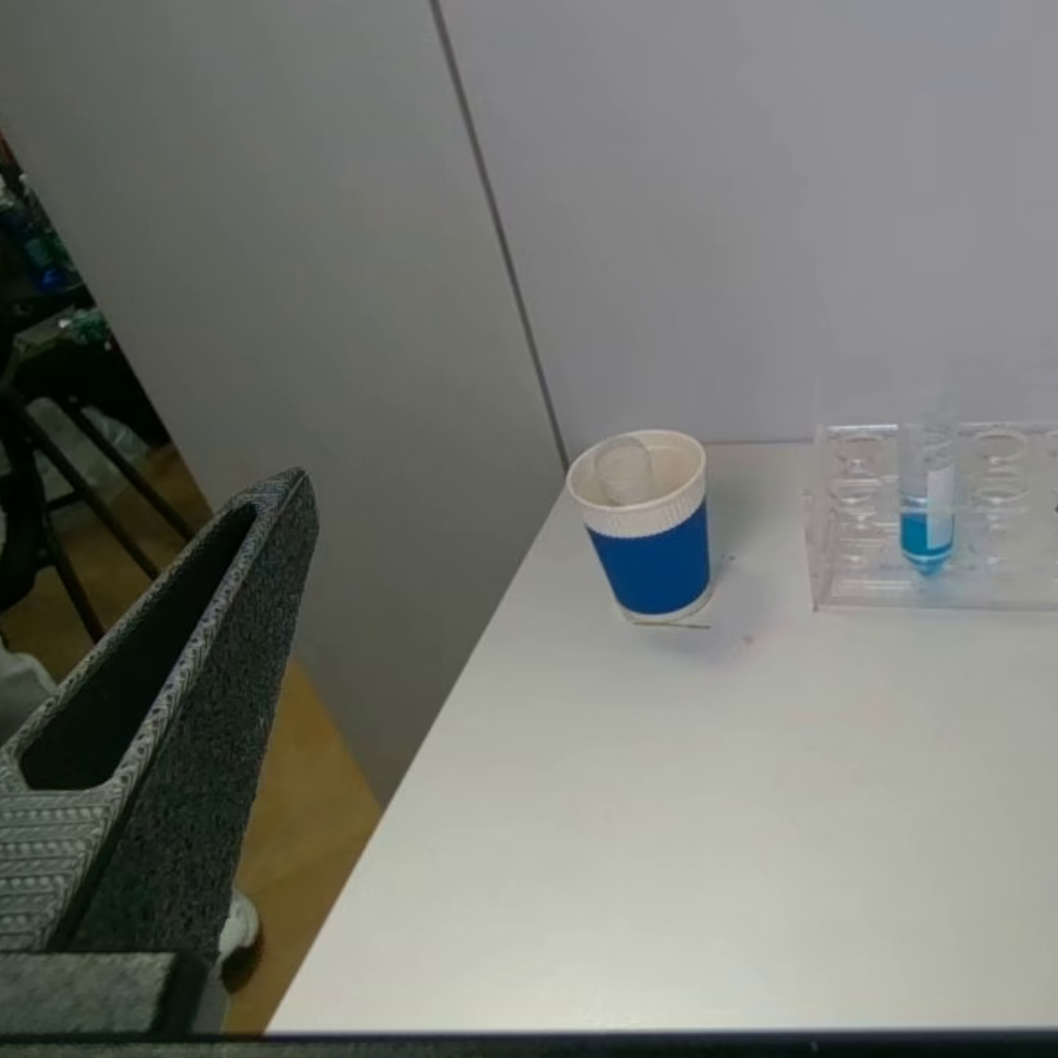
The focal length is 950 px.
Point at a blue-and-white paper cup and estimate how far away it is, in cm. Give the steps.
Position in the image: (647, 534)
Edge pixels: (587, 528), (706, 523)
Size in the image = √((706 − 587)² + (528 − 523)²) = 119 px
Physical size ≈ 6.6 cm
Distance = focal length × physical size / size in the image = 950 × 6.6 / 119 = 52.7 cm
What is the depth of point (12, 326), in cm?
145.1
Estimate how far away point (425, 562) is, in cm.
93.4
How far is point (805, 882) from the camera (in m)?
0.406
